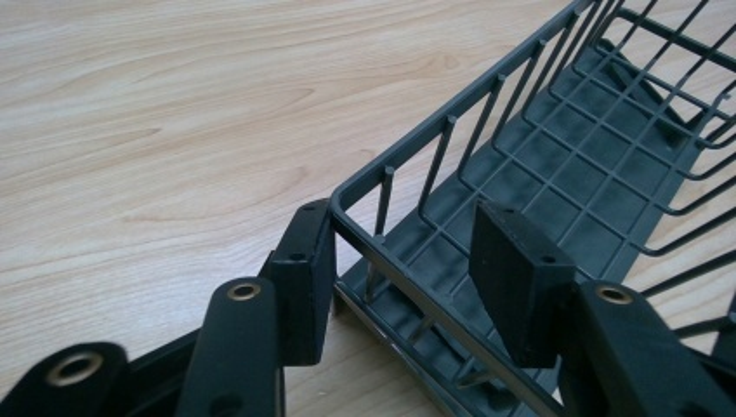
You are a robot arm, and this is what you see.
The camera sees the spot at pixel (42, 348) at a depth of 16.5 centimeters.
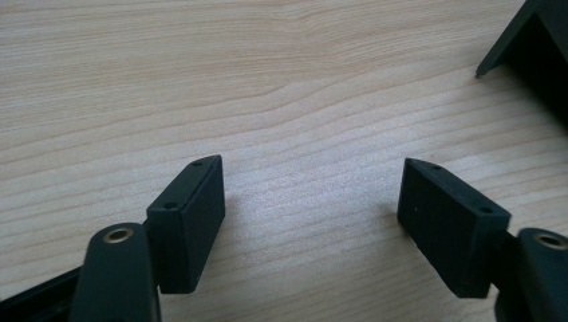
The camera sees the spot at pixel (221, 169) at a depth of 9.4 centimeters.
